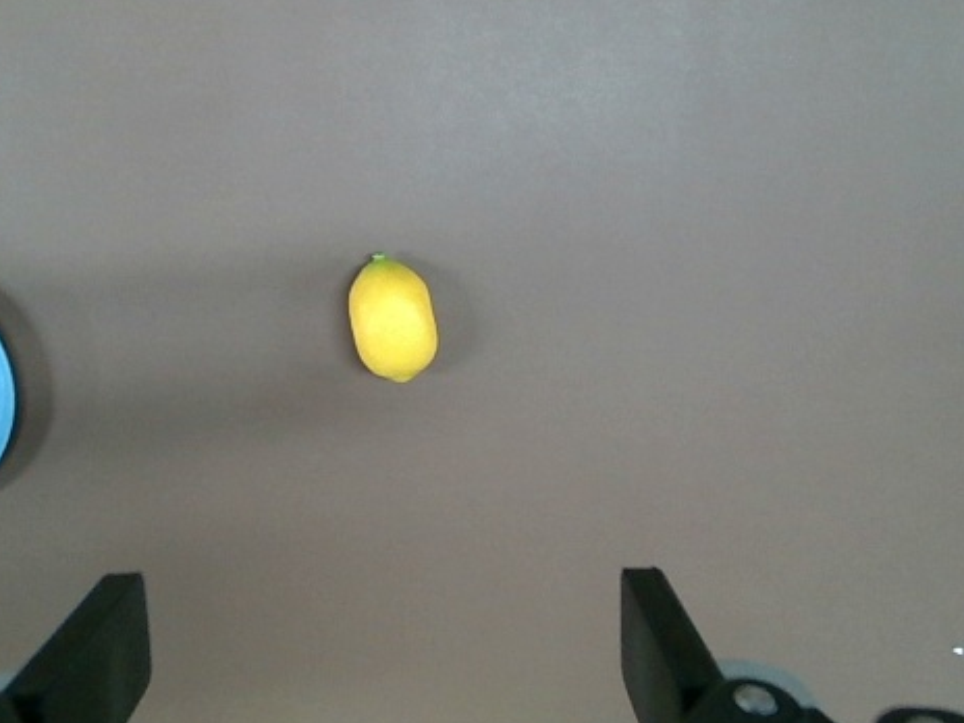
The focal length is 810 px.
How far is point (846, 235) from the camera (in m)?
0.604
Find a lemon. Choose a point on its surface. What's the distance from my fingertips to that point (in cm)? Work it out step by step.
Where the fingertips would meet: at (386, 580), depth ≈ 16.4 cm
Lemon: at (395, 331), depth ≈ 55.1 cm
Forward = object depth − fingertip depth = 55.1 − 16.4 = 38.7 cm
Right of the fingertips ≈ -1.9 cm
Down from the fingertips ≈ -3.0 cm
Distance = √(forward² + right² + down²) = √(38.7² + (-1.9)² + (-3.0)²) = 38.9 cm
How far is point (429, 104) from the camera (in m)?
0.583
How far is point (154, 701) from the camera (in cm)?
65.9
